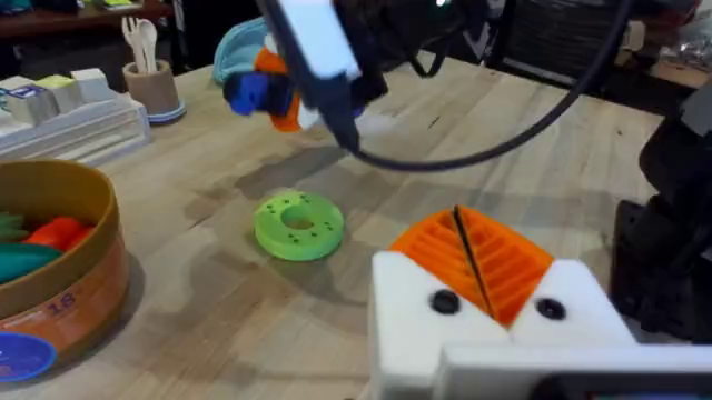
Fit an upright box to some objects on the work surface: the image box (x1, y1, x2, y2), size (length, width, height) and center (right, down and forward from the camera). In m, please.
1. green ring: [255, 191, 345, 261], [0.085, 0.081, 0.021], [-0.057, 0.030, 0.404] m

